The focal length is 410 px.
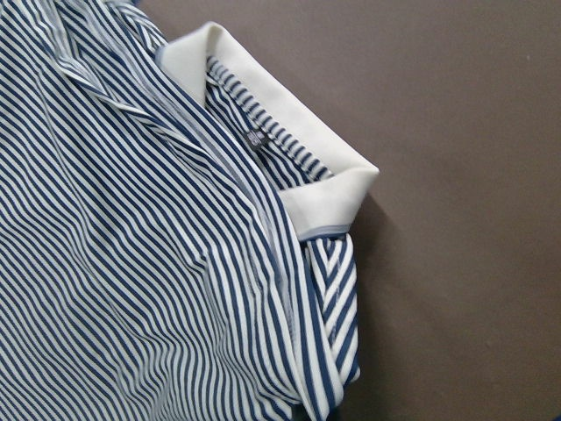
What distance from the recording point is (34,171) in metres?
0.312

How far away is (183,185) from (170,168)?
0.016m

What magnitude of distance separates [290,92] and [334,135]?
43mm

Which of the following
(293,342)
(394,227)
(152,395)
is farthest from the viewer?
(152,395)

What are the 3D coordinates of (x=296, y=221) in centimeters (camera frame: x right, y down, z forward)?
(0.9, 0.7, 24.5)

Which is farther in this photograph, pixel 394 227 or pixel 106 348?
pixel 106 348

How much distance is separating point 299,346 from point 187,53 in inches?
8.28

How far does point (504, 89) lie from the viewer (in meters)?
0.258

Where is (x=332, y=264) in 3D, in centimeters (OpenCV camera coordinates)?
(2.9, 3.2, 23.4)

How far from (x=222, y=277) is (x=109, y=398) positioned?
5.69 inches

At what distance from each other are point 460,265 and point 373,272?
5.4cm

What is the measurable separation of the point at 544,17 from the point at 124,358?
1.201ft

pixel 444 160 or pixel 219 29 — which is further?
pixel 219 29

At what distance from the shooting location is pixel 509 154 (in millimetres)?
255

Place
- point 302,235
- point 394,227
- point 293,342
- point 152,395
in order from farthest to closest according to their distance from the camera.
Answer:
point 152,395 → point 394,227 → point 302,235 → point 293,342

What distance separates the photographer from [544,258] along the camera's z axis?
247mm

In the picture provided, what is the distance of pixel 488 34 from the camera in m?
0.262

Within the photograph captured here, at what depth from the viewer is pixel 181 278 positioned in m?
0.273

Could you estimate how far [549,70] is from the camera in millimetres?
254

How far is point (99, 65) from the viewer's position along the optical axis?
303 mm

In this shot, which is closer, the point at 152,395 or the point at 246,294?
the point at 246,294

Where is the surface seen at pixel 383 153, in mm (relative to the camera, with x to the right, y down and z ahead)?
(68, -37, 270)

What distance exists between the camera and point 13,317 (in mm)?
315
